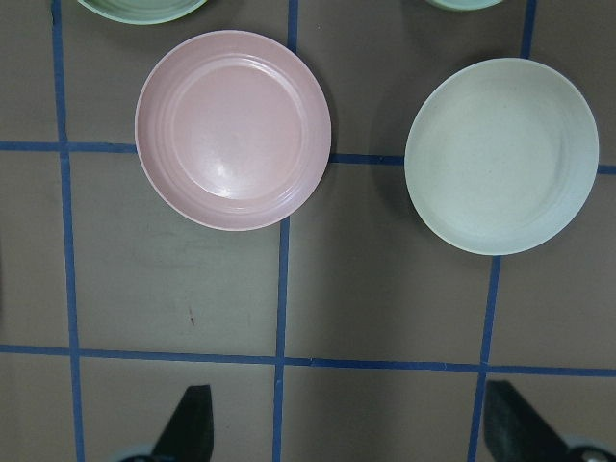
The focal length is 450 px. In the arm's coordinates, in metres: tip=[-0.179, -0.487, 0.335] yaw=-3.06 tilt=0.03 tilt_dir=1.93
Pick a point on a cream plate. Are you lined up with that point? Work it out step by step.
Cream plate: at (498, 157)
Where the gripper would land: (321, 240)
Error right in the image ≈ 0.190 m
Error up in the image ≈ 0.088 m
Image right, in the arm's axes = (cos(yaw), sin(yaw)) = (cos(-3.06), sin(-3.06)) = (-0.997, -0.082)
Image up, in the arm's axes = (-sin(yaw), cos(yaw)) = (0.082, -0.997)
Move = error right * image right + error up * image up = 0.190 * (-0.997, -0.082) + 0.088 * (0.082, -0.997) = (-0.182, -0.103) m
Target = tip + move = (-0.179, -0.487) + (-0.182, -0.103) = (-0.361, -0.590) m
Length of the move = sqrt((-0.182)^2 + (-0.103)^2) = 0.209 m
Lined up (within 0.02 m)? 0.209 >= 0.02, so no
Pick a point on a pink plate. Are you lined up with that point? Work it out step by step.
Pink plate: at (233, 130)
Where the gripper would land: (321, 240)
Error right in the image ≈ -0.091 m
Error up in the image ≈ 0.123 m
Image right, in the arm's axes = (cos(yaw), sin(yaw)) = (cos(-3.06), sin(-3.06)) = (-0.997, -0.082)
Image up, in the arm's axes = (-sin(yaw), cos(yaw)) = (0.082, -0.997)
Move = error right * image right + error up * image up = -0.091 * (-0.997, -0.082) + 0.123 * (0.082, -0.997) = (0.101, -0.115) m
Target = tip + move = (-0.179, -0.487) + (0.101, -0.115) = (-0.078, -0.602) m
Length of the move = sqrt(0.101^2 + (-0.115)^2) = 0.153 m
Lined up (within 0.02 m)? 0.153 >= 0.02, so no
